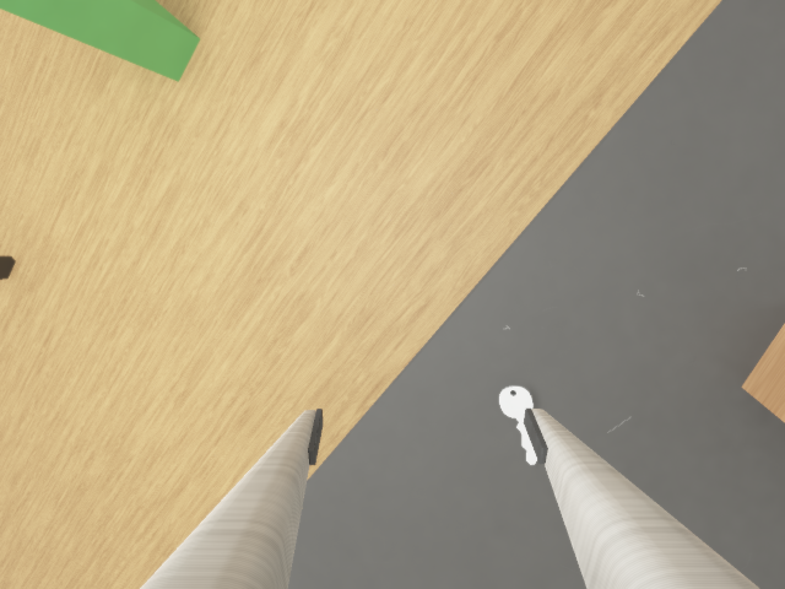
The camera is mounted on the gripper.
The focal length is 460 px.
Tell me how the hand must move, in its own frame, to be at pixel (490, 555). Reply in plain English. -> About 5.8 cm to the right, 20.6 cm down and 10.0 cm forward.
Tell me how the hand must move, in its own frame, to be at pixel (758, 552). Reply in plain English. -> About 19.9 cm to the right, 15.2 cm down and 6.3 cm forward.
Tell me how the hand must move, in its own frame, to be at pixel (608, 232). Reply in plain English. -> About 11.8 cm to the right, 1.0 cm up and 14.9 cm forward.
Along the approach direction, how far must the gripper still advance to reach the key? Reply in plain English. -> 12.6 cm forward.
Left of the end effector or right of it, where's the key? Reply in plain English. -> I'd say right.
